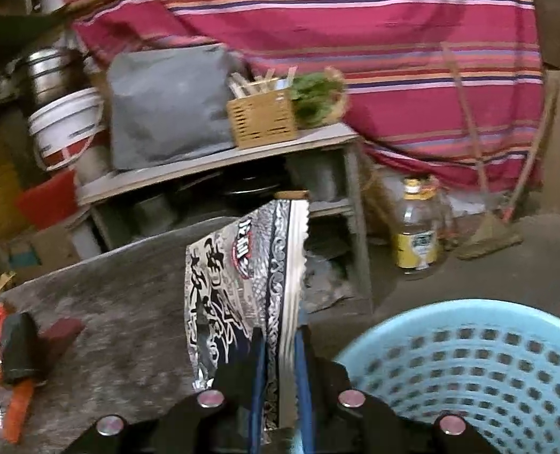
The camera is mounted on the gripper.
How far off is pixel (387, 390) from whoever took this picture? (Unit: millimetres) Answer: Its depth is about 259 millimetres.
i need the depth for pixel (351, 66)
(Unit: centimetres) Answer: Estimated at 103.6 centimetres.
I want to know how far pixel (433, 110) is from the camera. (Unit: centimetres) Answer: Depth: 109.0 centimetres.
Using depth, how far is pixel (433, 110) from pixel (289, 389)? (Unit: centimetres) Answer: That's roughly 124.2 centimetres.
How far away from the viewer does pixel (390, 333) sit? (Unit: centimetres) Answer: Depth: 24.1 centimetres.
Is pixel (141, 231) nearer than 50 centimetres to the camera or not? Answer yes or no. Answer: No.
